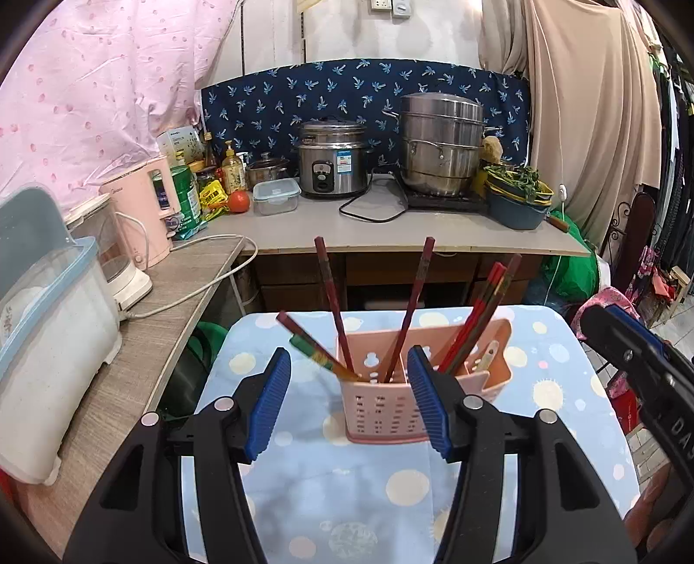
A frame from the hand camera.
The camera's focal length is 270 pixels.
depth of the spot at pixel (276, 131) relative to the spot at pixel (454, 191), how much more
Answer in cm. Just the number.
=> 22.2
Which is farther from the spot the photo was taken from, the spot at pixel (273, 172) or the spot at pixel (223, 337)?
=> spot at pixel (273, 172)
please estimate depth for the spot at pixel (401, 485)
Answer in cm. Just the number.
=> 24.0
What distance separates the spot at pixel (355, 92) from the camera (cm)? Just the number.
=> 86.7
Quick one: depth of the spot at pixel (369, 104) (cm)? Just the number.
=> 89.7
